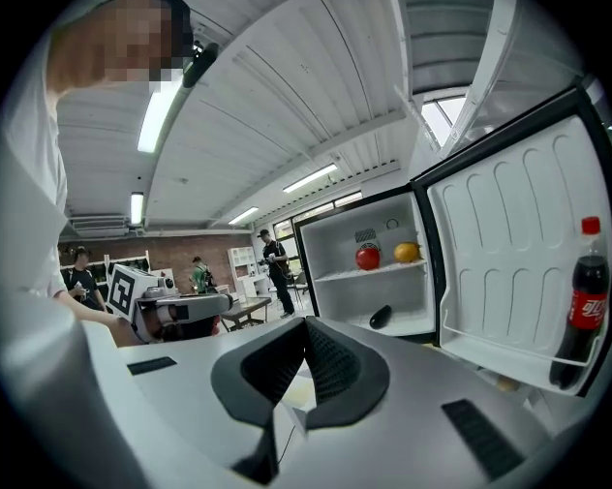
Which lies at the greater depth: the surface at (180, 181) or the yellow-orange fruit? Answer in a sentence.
From the camera's viewpoint, the farther of the surface at (180, 181) and the yellow-orange fruit is the surface at (180, 181).
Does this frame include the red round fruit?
Yes
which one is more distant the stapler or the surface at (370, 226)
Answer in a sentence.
I don't see any stapler in this image.
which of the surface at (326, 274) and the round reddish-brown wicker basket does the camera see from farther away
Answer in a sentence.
I can't spot any round reddish-brown wicker basket.
